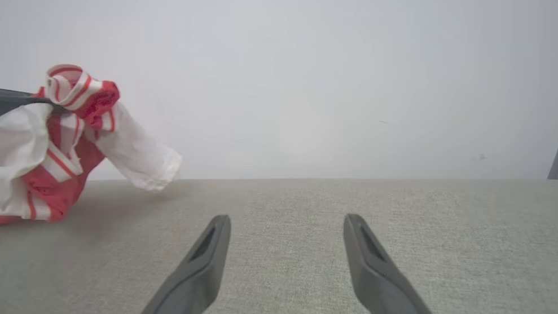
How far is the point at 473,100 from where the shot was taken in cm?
39.7

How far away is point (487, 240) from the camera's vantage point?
8.33 inches

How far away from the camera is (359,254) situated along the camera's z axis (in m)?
0.083

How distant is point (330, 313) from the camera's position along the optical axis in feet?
0.584

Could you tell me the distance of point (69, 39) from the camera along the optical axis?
1.542 ft

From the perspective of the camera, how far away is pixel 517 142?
0.407 meters

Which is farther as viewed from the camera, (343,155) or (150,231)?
(343,155)

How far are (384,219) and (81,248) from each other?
1.034 ft

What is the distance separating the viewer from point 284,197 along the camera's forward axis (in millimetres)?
317

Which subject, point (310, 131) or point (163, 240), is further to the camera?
point (310, 131)

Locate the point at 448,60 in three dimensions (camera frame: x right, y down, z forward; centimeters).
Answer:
(23.1, -13.1, 38.4)

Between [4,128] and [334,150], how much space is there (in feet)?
1.309

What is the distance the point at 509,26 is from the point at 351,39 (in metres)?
0.199

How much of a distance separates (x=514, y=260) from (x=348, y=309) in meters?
0.126

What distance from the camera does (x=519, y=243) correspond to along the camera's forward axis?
20.4 centimetres

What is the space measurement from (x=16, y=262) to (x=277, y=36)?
0.426 m

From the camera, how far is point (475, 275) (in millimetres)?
185

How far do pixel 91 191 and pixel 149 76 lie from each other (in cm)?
20.8

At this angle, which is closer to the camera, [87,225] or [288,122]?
[87,225]

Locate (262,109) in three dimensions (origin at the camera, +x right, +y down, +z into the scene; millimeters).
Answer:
(-28, -77, 463)

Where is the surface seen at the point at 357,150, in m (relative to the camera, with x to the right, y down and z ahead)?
(0.129, -0.009, 0.457)
